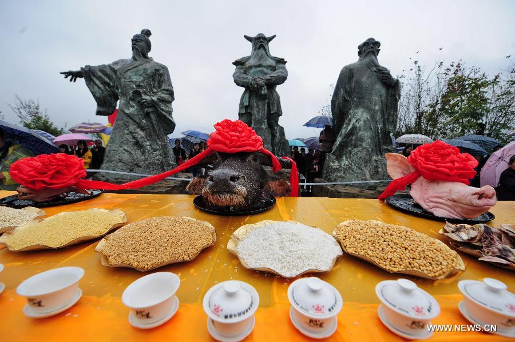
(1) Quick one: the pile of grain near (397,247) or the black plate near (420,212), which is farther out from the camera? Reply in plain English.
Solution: As for the black plate near (420,212) and the pile of grain near (397,247), the farther away is the black plate.
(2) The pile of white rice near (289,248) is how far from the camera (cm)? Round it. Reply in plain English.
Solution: The camera is separated from the pile of white rice near (289,248) by 63 centimetres.
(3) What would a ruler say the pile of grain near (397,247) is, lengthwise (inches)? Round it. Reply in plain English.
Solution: At full length, the pile of grain near (397,247) measures close to 13 inches.
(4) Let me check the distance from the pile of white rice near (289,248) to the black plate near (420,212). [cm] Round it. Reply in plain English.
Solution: The Euclidean distance from the pile of white rice near (289,248) to the black plate near (420,212) measures 59 centimetres.
